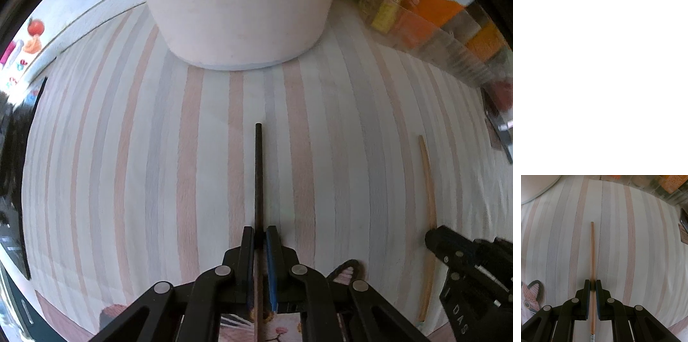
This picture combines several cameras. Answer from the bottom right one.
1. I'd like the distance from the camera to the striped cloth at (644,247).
around 14.3 cm
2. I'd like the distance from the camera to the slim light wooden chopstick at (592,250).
around 12.6 cm
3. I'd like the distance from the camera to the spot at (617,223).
around 13.8 cm
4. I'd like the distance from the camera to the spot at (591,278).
around 12.4 cm
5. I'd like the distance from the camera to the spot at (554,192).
around 12.1 cm
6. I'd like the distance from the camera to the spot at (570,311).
around 5.9 cm
